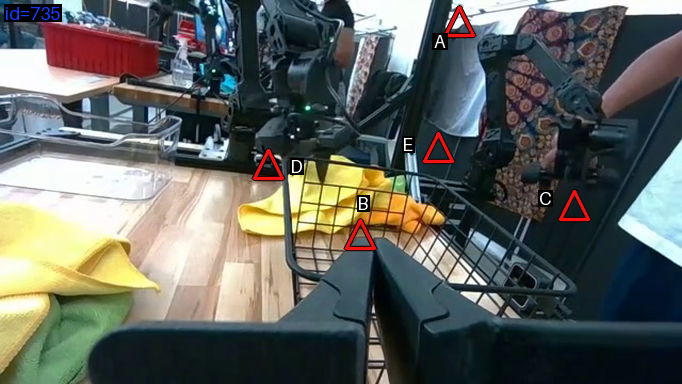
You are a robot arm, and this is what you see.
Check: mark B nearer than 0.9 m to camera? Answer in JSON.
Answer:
{"value": true}
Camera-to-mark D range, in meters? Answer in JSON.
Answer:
{"value_m": 0.77}
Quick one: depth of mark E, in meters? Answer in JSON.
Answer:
{"value_m": 3.56}
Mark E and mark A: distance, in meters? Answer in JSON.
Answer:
{"value_m": 1.27}
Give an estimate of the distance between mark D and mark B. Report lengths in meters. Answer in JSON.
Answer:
{"value_m": 0.31}
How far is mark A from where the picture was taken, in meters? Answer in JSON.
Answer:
{"value_m": 3.45}
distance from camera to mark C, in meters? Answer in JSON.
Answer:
{"value_m": 2.20}
